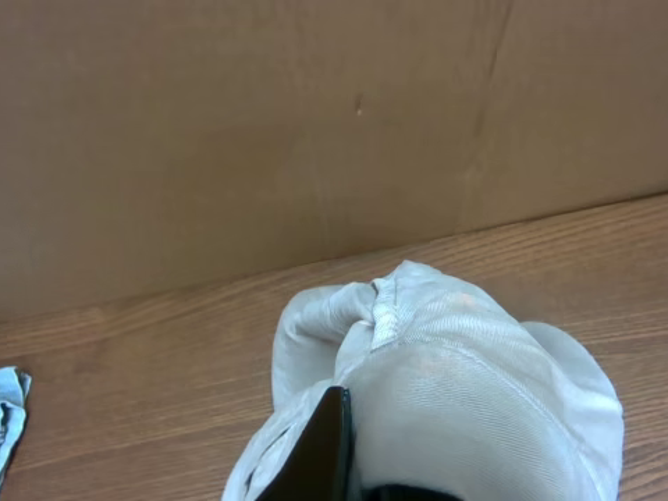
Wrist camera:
Let me know the depth of pixel (173,231). (Unit: centimetres) Answer: Pixel (173,231) has a depth from the camera of 43.2 cm.
how far away is pixel (263,412) from the camera in this shot
(Unit: centimetres) Answer: Seen from the camera, pixel (263,412) lies at a depth of 44.6 cm.
Which one's further back, pixel (322,269) or pixel (206,28)? Answer: Comparing pixel (206,28) and pixel (322,269), the more distant object is pixel (322,269).
what depth is pixel (188,341) at
(Unit: centimetres) Answer: From where the picture was taken, pixel (188,341) is about 49.8 cm away.
Find the distance between pixel (452,263) and the camera. (Unit: centimetres) Answer: The distance from the camera to pixel (452,263) comes out to 50.5 cm.
dist pixel (452,263) to pixel (206,28), in centimetres? Answer: Measured in 3D, the distance from pixel (452,263) to pixel (206,28) is 34.9 cm.
How far is pixel (173,231) from pixel (263,412), in centimetres? Answer: Measured in 3D, the distance from pixel (173,231) to pixel (263,412) is 19.4 cm.
How much distance lies between pixel (188,341) and pixel (150,384), point to point, in centimetres? Answer: The real-world distance between pixel (188,341) and pixel (150,384) is approximately 5.5 cm.
